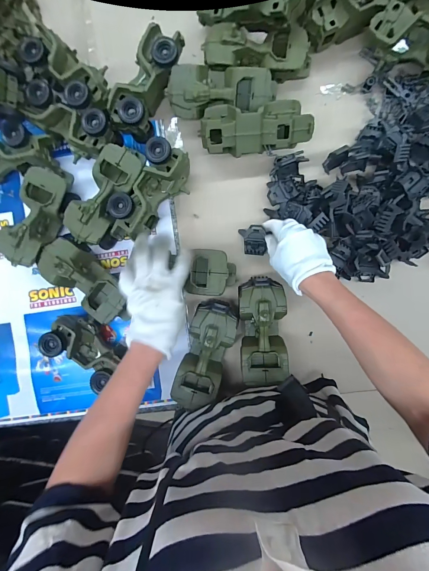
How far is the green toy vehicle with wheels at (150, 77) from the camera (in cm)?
51.6
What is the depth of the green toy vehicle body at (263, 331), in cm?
50.6
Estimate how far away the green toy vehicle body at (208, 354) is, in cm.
51.3
